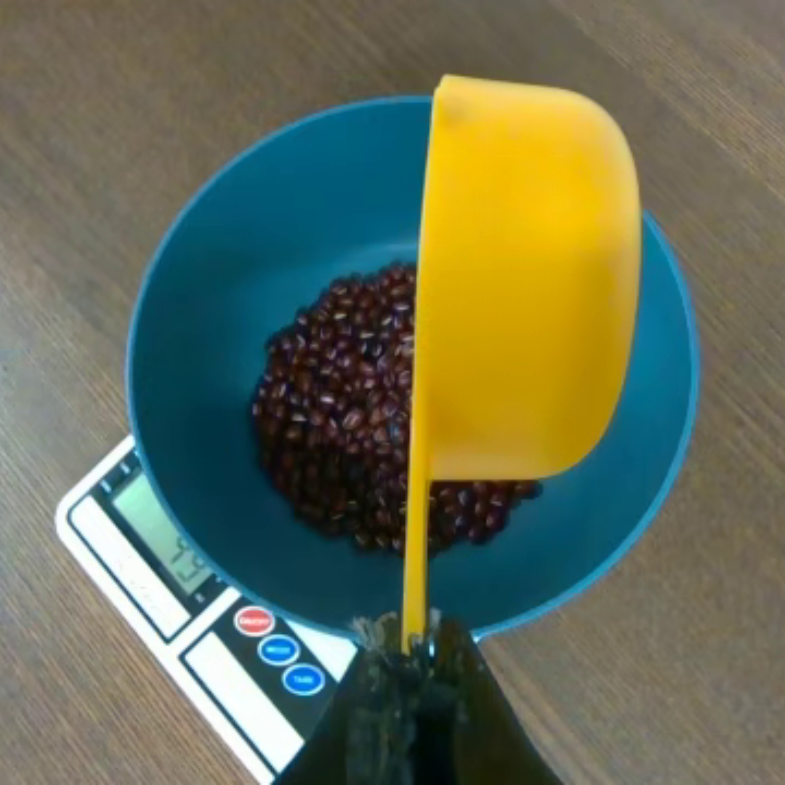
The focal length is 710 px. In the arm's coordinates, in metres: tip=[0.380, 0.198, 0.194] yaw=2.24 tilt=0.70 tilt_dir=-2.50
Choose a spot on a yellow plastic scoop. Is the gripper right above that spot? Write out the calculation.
Yellow plastic scoop: pixel (533, 271)
Going straight down, the gripper lands at: (417, 607)
Gap right in the picture ≈ 0.015 m
Gap up in the picture ≈ 0.051 m
Picture right, in the arm's axes = (cos(yaw), sin(yaw)) = (cos(2.24), sin(2.24)) = (-0.620, 0.784)
Picture up, in the arm's axes = (-sin(yaw), cos(yaw)) = (-0.784, -0.620)
Move = gap right · picture right + gap up · picture up = 0.015 · (-0.620, 0.784) + 0.051 · (-0.784, -0.620) = (-0.049, -0.020) m
Target = tip + move = (0.380, 0.198) + (-0.049, -0.020) = (0.331, 0.178) m
Distance to move = √((-0.049)² + (-0.020)²) = 0.053 m
Lined up (within 0.02 m)? 0.053 ≥ 0.02, so no
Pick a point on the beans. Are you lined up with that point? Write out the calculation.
Beans: pixel (336, 426)
Going straight down, the gripper lands at: (417, 607)
Gap right in the picture ≈ -0.030 m
Gap up in the picture ≈ 0.065 m
Picture right, in the arm's axes = (cos(yaw), sin(yaw)) = (cos(2.24), sin(2.24)) = (-0.620, 0.784)
Picture up, in the arm's axes = (-sin(yaw), cos(yaw)) = (-0.784, -0.620)
Move = gap right · picture right + gap up · picture up = -0.030 · (-0.620, 0.784) + 0.065 · (-0.784, -0.620) = (-0.032, -0.064) m
Target = tip + move = (0.380, 0.198) + (-0.032, -0.064) = (0.348, 0.134) m
Distance to move = √((-0.032)² + (-0.064)²) = 0.072 m
Lined up (within 0.02 m)? 0.072 ≥ 0.02, so no
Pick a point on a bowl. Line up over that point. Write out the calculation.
Bowl: pixel (184, 352)
Going straight down, the gripper lands at: (417, 607)
Gap right in the picture ≈ -0.078 m
Gap up in the picture ≈ 0.081 m
Picture right, in the arm's axes = (cos(yaw), sin(yaw)) = (cos(2.24), sin(2.24)) = (-0.620, 0.784)
Picture up, in the arm's axes = (-sin(yaw), cos(yaw)) = (-0.784, -0.620)
Move = gap right · picture right + gap up · picture up = -0.078 · (-0.620, 0.784) + 0.081 · (-0.784, -0.620) = (-0.015, -0.111) m
Target = tip + move = (0.380, 0.198) + (-0.015, -0.111) = (0.365, 0.087) m
Distance to move = √((-0.015)² + (-0.111)²) = 0.112 m
Lined up to begin with (within 0.02 m)? 0.112 ≥ 0.02, so no
